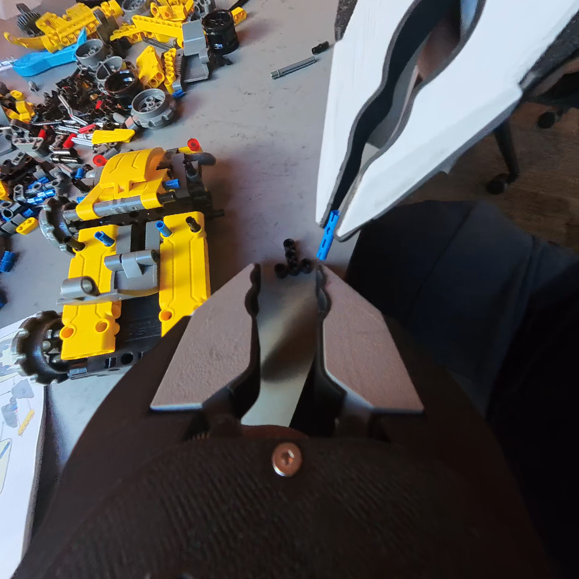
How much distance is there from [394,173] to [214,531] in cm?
10.4

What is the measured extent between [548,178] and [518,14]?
4.143 ft

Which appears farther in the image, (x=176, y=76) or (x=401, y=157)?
(x=176, y=76)

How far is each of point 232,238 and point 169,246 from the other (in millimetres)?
46

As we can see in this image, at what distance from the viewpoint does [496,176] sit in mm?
876

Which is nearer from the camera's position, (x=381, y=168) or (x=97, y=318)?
(x=381, y=168)

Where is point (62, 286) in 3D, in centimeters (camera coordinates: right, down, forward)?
(-8.2, -0.1, 8.7)

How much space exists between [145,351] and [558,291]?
12.38 inches

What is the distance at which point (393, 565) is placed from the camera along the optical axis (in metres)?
0.04

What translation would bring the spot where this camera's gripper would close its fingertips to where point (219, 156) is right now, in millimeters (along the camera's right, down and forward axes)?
(-56, -93, 45)

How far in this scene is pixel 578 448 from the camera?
132 mm

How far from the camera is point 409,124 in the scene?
0.08 metres

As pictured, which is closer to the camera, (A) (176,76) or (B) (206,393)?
(B) (206,393)

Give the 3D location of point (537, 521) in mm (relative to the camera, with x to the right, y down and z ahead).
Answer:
(135, 126, 132)

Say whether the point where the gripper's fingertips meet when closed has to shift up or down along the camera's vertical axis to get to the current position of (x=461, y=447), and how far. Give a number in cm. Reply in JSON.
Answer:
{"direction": "down", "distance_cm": 5.1}

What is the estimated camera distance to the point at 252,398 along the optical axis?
0.246 feet

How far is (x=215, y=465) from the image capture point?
1.92 inches

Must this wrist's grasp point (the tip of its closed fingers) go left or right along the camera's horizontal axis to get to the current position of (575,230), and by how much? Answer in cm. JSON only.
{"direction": "right", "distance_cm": 96.4}

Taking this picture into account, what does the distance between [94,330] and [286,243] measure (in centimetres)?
11.2

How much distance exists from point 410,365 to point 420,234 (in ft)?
0.80

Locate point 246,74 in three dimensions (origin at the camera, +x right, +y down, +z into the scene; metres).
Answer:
(-0.040, -0.201, 0.227)

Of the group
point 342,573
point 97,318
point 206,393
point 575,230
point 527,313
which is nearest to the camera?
point 342,573

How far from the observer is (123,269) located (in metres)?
0.13

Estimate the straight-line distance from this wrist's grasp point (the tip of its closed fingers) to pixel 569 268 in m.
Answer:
0.26

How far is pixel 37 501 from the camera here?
5.07 inches

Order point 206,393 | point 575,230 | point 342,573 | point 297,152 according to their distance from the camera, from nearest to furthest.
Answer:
point 342,573
point 206,393
point 297,152
point 575,230

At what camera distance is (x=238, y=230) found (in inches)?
6.77
